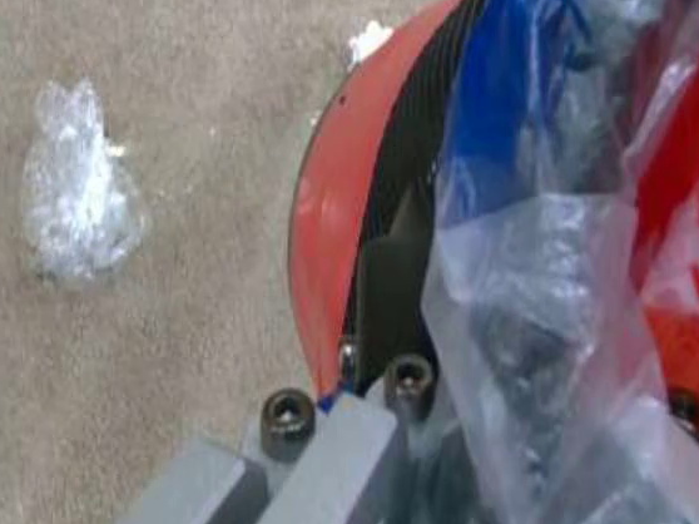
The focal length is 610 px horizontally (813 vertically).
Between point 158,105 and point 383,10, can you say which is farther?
point 383,10

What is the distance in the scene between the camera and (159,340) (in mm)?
479

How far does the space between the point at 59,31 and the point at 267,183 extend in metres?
0.191

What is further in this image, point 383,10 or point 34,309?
point 383,10

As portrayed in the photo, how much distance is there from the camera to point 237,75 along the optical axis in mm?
566

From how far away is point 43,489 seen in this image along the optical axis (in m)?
0.429

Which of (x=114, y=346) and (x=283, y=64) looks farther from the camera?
(x=283, y=64)

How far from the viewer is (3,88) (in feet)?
1.557

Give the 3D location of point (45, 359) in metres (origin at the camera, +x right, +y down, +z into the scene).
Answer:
(-0.214, 0.051, 0.445)

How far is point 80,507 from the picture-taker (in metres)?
0.435

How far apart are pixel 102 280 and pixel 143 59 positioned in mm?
152

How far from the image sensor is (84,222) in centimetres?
42.6

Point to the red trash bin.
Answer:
(340, 202)

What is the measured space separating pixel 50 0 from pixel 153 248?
177 millimetres

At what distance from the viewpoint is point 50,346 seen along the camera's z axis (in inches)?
17.65

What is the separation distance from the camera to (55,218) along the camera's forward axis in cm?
42.2

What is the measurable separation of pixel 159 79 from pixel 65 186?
0.438ft

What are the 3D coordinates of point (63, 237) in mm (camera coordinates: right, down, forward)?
(-192, -13, 421)
